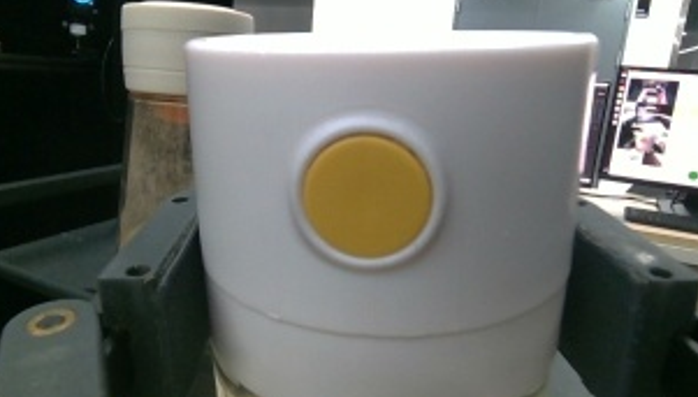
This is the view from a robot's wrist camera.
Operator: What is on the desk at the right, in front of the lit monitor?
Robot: A black keyboard
Operator: As seen in the photo, which lies farther from the camera: the spot at pixel x=374, y=335 or the spot at pixel x=578, y=316?
Robot: the spot at pixel x=578, y=316
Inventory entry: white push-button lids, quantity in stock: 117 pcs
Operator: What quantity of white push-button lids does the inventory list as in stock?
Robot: 117 pcs
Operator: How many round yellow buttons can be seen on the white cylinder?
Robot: There is one round yellow button.
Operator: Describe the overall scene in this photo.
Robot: A gripper's dark grey jaws are on either side of a white cylindrical object with a round coloured button on its front. Another container with a pale lid stands behind it on the left, and a lit screen is visible in the background on the right.
